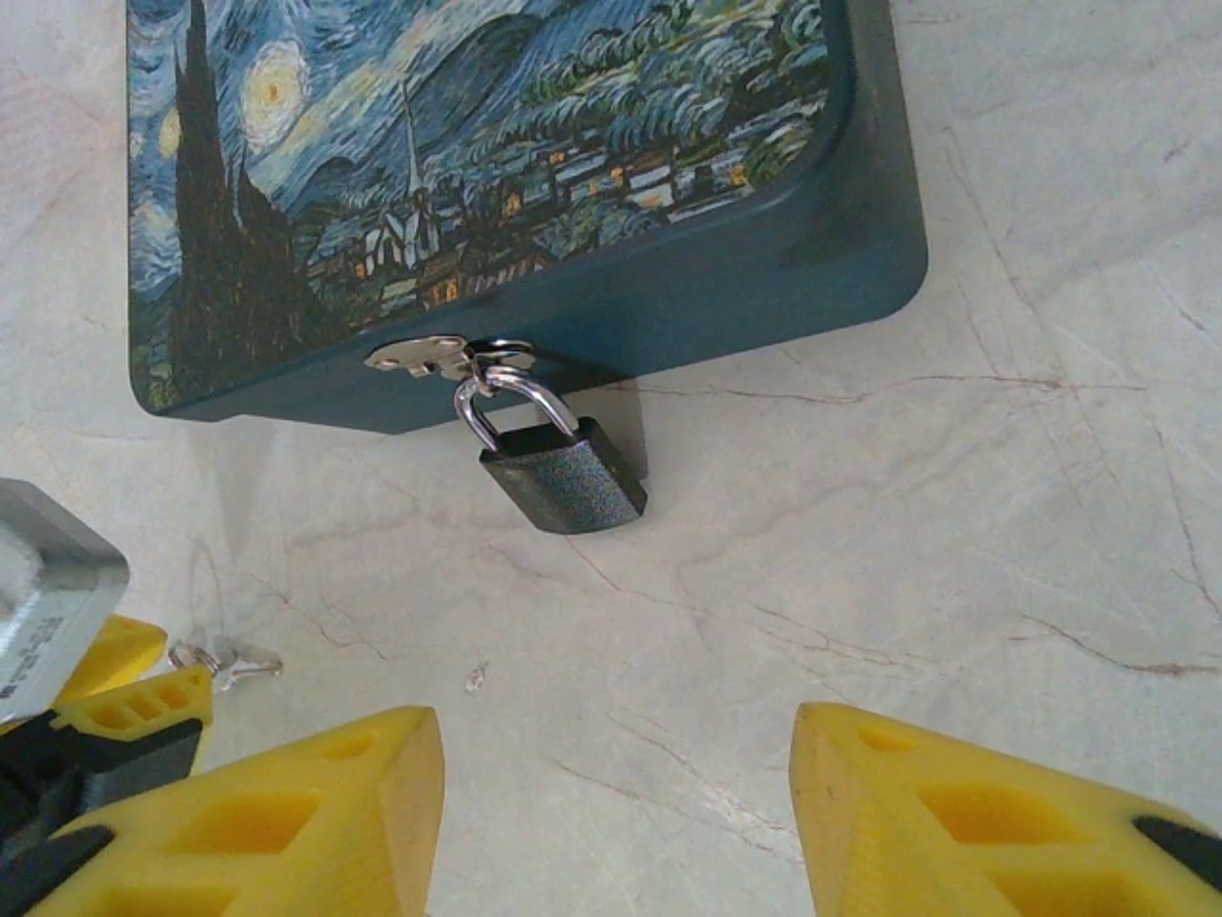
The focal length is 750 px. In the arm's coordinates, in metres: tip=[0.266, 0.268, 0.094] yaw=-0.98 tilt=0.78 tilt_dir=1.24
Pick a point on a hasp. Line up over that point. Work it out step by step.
Hasp: at (442, 354)
Where the gripper would land: (807, 666)
Gap right in the picture ~ -0.051 m
Gap up in the picture ~ 0.063 m
Picture right, in the arm's axes = (cos(yaw), sin(yaw)) = (cos(-0.98), sin(-0.98)) = (0.557, -0.830)
Picture up, in the arm's axes = (-sin(yaw), cos(yaw)) = (0.830, 0.557)
Move = gap right * picture right + gap up * picture up = -0.051 * (0.557, -0.830) + 0.063 * (0.830, 0.557) = (0.024, 0.077) m
Target = tip + move = (0.266, 0.268) + (0.024, 0.077) = (0.290, 0.345) m
Length of the move = sqrt(0.024**2 + 0.077**2) = 0.081 m
Lined up to begin with (within 0.02 m)? 0.081 >= 0.02, so no
